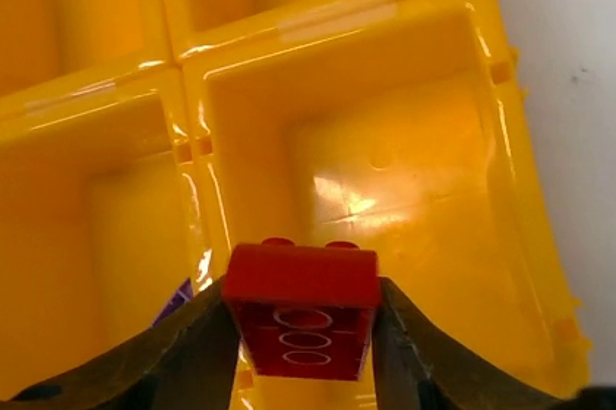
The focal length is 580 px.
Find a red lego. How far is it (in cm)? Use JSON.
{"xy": [302, 302], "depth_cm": 11.9}
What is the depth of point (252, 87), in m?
0.229
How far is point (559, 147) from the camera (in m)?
0.259
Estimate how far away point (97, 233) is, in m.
0.314
